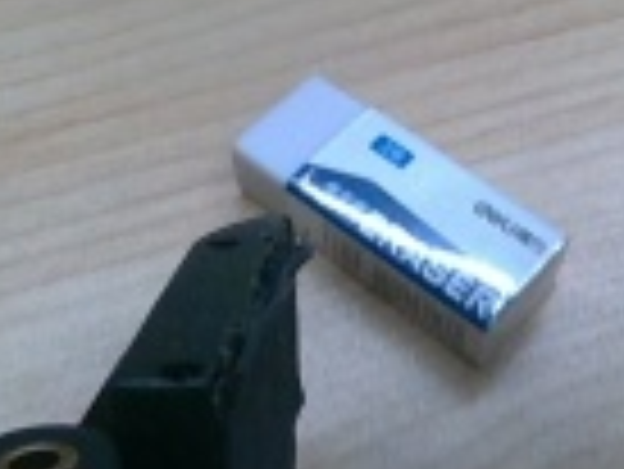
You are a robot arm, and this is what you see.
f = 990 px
Question: How far away does the point at 47,357 sit from the point where this was shot?
Answer: 12.9 cm

Question: Can you tell how far the point at 38,166 is from the camera?
Answer: 14.5 cm

Question: quick q: the point at 312,352 under 6 cm from the cam? Answer yes or no.
Answer: no

Question: The point at 580,193 is how far from the camera?
Answer: 13.9 cm

Question: How far does the camera sit from the point at 316,107?
Answer: 13.6 cm

